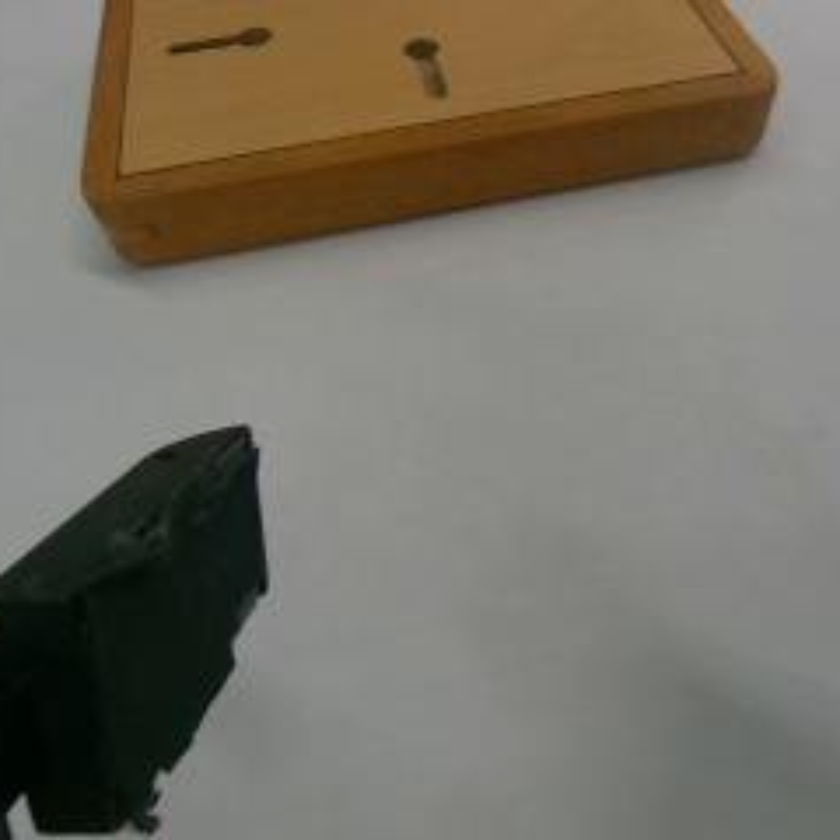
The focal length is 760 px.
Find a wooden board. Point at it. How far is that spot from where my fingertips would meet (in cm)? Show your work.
Where the fingertips would meet: pixel (579, 477), depth: about 11.2 cm
Wooden board: pixel (288, 134), depth: about 18.5 cm
Forward = object depth - fingertip depth = 18.5 - 11.2 = 7.3 cm
Right of the fingertips: about -6.5 cm
Down from the fingertips: about -7.8 cm
Total distance = sqrt(forward^2 + right^2 + down^2) = sqrt(7.3^2 + (-6.5)^2 + (-7.8)^2) = 12.5 cm
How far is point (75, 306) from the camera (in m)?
0.18
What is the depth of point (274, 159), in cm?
18.0
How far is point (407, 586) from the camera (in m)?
0.14
